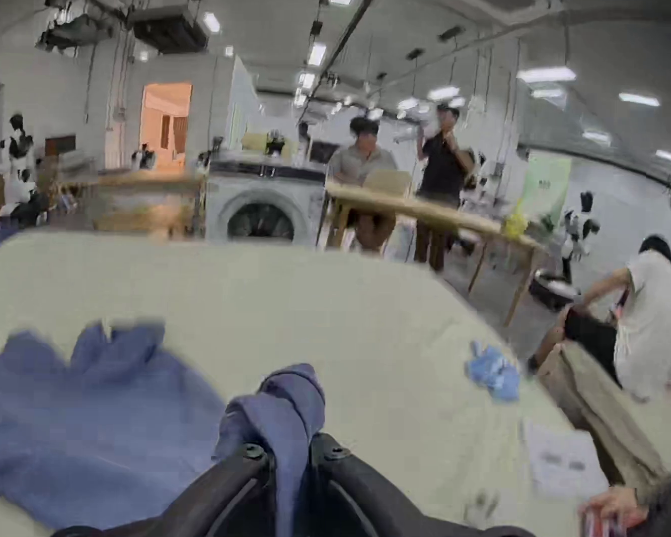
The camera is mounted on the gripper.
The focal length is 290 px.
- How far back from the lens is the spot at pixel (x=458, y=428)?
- Roughly 0.374 metres.
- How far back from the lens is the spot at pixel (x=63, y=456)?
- Roughly 0.154 metres.
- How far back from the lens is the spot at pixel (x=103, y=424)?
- Roughly 0.219 metres.
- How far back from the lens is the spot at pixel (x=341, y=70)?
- Roughly 6.542 metres.
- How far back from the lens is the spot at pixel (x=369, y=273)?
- Roughly 0.912 metres.
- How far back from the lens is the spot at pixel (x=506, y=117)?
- Roughly 5.190 metres.
